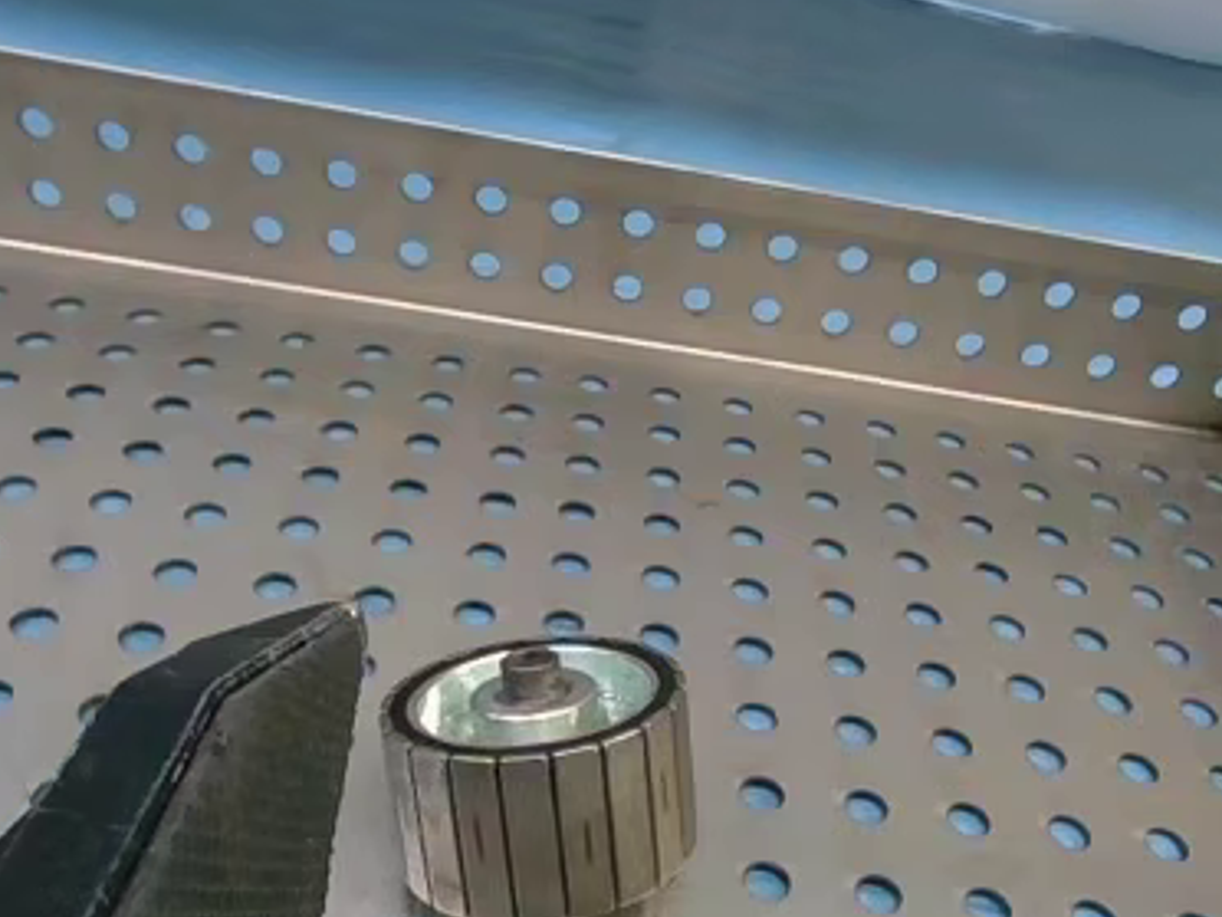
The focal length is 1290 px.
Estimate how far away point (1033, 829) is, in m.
0.18
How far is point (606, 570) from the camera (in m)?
0.21
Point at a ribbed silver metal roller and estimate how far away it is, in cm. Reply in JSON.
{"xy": [533, 751], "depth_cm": 14.1}
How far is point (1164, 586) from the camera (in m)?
0.24
